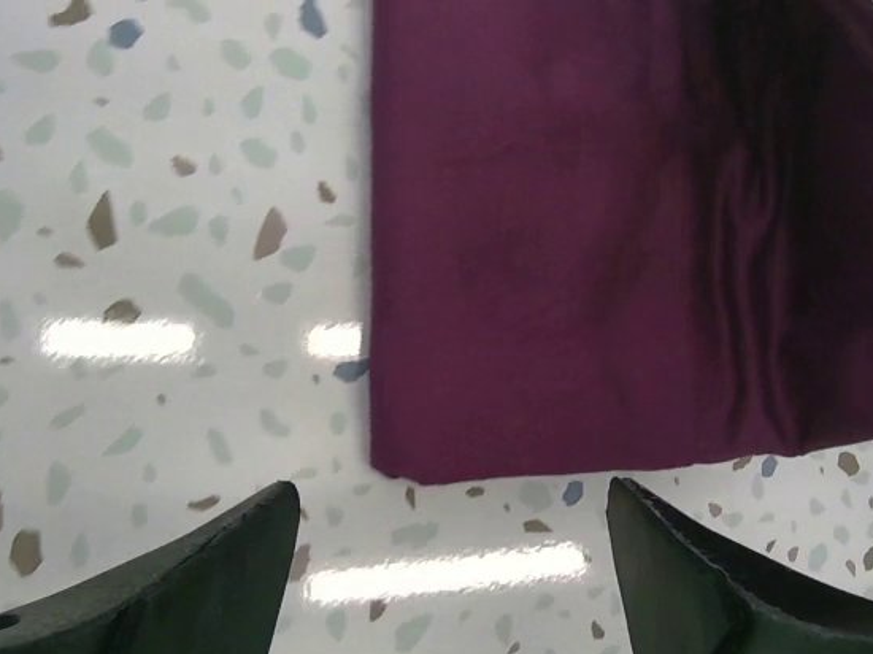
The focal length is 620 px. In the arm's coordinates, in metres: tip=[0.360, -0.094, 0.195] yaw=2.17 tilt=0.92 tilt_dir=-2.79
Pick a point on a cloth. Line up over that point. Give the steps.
Cloth: pixel (680, 229)
Spot straight below the gripper: (359, 445)
Gap right in the picture ≈ 0.188 m
Gap up in the picture ≈ 0.127 m
Picture right, in the arm's axes = (cos(yaw), sin(yaw)) = (cos(2.17), sin(2.17)) = (-0.564, 0.826)
Picture up, in the arm's axes = (-sin(yaw), cos(yaw)) = (-0.826, -0.564)
Move = gap right · picture right + gap up · picture up = 0.188 · (-0.564, 0.826) + 0.127 · (-0.826, -0.564) = (-0.211, 0.084) m
New position = tip + move = (0.360, -0.094) + (-0.211, 0.084) = (0.149, -0.010) m
Distance to move = √((-0.211)² + 0.084²) = 0.227 m
Lined up to begin with (within 0.02 m)? 0.227 ≥ 0.02, so no
